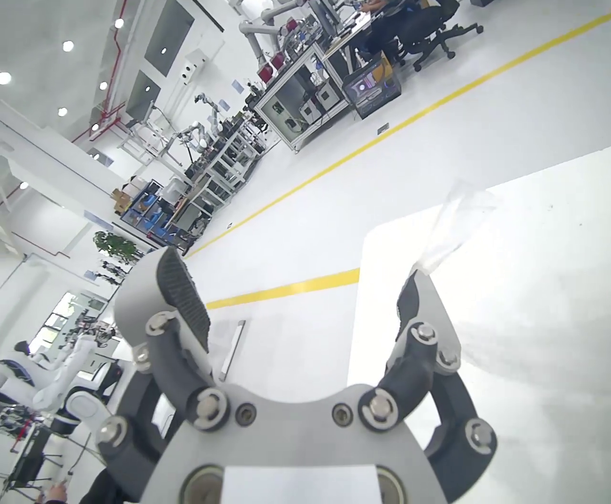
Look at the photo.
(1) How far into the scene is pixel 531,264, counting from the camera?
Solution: Approximately 33.2 cm.
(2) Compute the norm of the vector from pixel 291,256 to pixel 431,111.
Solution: Just about 161.4 cm.
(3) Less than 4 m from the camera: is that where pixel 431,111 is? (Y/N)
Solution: Y
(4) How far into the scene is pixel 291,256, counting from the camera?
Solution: About 198.3 cm from the camera.
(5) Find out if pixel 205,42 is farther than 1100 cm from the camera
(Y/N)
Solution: N
